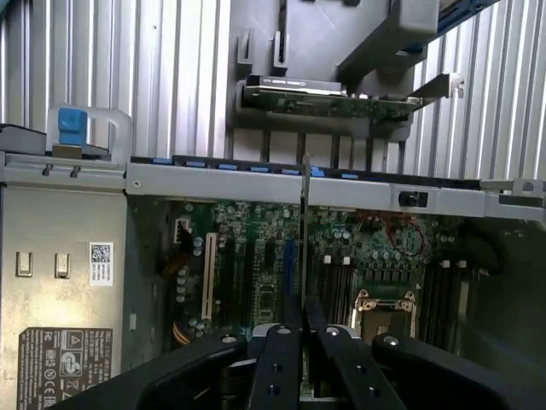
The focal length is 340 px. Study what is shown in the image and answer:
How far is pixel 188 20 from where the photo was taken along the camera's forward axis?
0.344m

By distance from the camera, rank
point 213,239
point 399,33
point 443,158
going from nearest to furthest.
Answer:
point 399,33, point 213,239, point 443,158

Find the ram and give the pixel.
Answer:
(304,231)

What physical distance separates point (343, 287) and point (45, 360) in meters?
0.275

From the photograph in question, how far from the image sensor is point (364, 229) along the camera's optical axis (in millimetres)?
368

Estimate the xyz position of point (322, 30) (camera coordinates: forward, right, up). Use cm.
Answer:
(35.7, 5.4, 19.1)

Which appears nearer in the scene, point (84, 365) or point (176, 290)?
point (84, 365)

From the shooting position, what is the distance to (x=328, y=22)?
0.358 m

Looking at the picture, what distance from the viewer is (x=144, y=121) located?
344 millimetres

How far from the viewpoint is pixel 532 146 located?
1.350 feet

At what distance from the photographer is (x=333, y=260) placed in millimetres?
362

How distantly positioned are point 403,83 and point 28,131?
354 mm

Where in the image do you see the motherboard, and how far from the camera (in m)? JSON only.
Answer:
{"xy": [256, 257], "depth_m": 0.356}

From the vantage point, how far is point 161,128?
0.347 m

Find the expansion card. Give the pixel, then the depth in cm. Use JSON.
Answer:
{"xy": [328, 103], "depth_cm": 30.7}

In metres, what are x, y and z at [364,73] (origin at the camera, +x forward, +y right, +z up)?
(0.348, 0.096, 0.141)

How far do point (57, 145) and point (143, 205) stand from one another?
6.4 centimetres

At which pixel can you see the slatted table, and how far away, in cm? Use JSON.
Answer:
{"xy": [171, 77], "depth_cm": 34.5}

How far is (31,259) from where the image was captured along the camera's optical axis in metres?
0.186

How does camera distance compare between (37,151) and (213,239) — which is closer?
(37,151)

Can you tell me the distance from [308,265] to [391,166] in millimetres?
150
